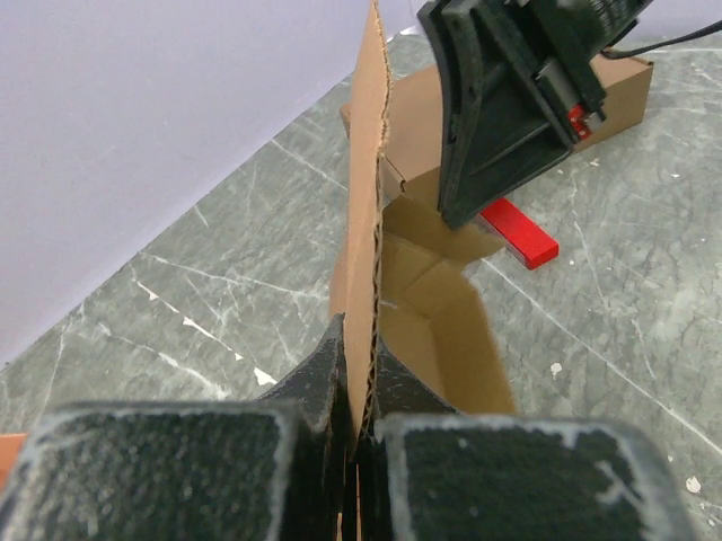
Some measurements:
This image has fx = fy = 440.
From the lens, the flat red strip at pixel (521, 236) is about 14.7 inches away.
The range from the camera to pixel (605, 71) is 16.5 inches.
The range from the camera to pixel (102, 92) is 18.9 inches.
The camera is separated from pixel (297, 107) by 26.7 inches.
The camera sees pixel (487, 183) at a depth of 10.1 inches.
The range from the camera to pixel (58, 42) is 17.2 inches.
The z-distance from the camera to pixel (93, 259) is 20.9 inches.
